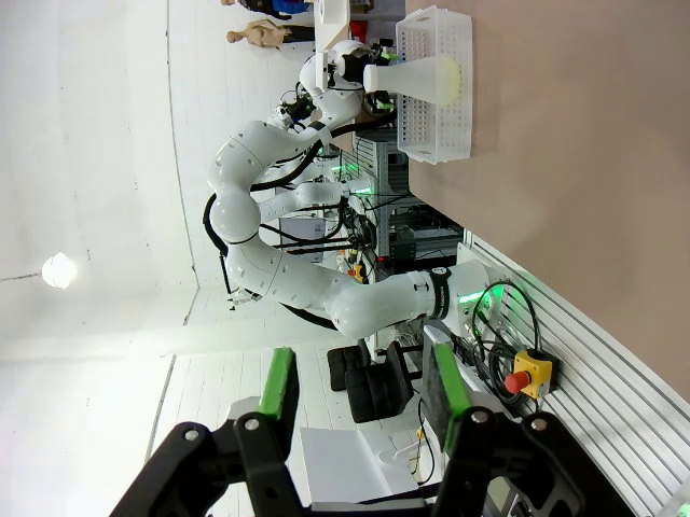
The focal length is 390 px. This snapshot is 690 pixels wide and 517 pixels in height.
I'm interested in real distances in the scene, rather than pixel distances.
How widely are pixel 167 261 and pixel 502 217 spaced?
4381mm

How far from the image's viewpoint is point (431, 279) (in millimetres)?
889

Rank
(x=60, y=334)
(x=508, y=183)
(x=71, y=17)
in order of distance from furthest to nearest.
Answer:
1. (x=60, y=334)
2. (x=71, y=17)
3. (x=508, y=183)

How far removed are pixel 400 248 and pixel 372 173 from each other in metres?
0.421

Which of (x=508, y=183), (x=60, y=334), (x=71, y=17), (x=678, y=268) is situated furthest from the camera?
(x=60, y=334)

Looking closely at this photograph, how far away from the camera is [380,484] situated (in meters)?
1.129

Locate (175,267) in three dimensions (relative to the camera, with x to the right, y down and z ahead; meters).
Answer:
(-2.046, 0.035, 4.335)

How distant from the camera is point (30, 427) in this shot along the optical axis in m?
2.368

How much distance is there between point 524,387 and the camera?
661 mm

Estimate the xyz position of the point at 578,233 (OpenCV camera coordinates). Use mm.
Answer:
(286, -39, 425)

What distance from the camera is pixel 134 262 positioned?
4180mm

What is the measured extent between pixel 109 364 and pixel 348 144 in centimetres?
317.0

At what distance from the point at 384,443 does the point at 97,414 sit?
273.0 cm

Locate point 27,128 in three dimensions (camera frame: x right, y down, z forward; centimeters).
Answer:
(-362.0, -154.1, 314.4)

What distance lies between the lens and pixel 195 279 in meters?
4.464

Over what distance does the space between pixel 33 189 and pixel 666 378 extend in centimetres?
519.2

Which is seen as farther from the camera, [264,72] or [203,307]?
[203,307]

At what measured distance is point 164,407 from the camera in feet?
9.494

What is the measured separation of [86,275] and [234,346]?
2.238 metres

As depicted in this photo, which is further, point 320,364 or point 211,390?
point 320,364

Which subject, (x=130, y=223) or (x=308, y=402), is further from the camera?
(x=130, y=223)

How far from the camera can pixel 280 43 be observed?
3488 millimetres

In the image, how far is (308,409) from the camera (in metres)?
3.029
